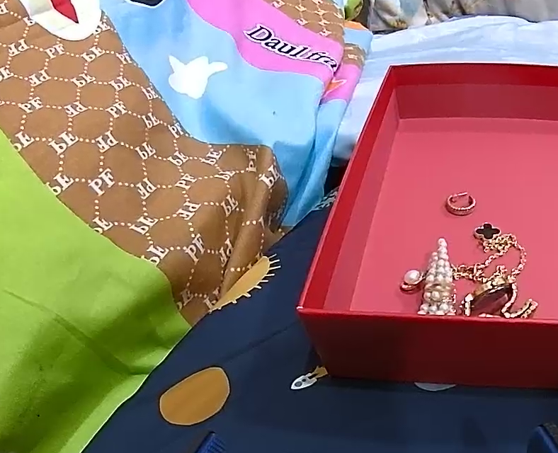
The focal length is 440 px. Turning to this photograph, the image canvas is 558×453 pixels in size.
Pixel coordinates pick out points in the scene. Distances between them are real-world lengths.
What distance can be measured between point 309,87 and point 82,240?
25.3 centimetres

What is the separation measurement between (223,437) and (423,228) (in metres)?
0.15

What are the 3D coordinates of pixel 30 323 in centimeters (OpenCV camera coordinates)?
(-11.8, 3.7, 17.6)

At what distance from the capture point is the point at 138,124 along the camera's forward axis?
0.982ft

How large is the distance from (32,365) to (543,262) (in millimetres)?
252

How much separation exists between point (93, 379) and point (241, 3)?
0.44m

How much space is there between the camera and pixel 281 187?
0.31 meters

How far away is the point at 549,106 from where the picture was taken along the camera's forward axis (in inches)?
11.07

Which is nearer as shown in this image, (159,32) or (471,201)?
(471,201)

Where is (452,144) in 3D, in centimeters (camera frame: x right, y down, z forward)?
(12.1, -6.3, 29.3)

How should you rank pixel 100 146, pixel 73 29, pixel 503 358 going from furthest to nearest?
pixel 73 29
pixel 100 146
pixel 503 358

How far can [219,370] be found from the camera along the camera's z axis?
198mm

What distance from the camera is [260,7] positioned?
0.50m

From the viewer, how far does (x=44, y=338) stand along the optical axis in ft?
0.58

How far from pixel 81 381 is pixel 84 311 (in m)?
0.04

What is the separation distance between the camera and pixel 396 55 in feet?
2.07

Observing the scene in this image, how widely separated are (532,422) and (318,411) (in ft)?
0.28

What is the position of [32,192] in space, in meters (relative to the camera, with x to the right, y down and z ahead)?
(-0.141, -0.025, 0.220)

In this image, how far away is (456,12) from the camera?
0.94 metres

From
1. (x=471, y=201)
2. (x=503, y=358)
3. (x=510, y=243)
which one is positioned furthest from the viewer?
(x=471, y=201)

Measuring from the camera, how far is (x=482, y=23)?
2.680ft

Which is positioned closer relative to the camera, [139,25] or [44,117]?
[44,117]

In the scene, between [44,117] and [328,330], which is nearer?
[328,330]
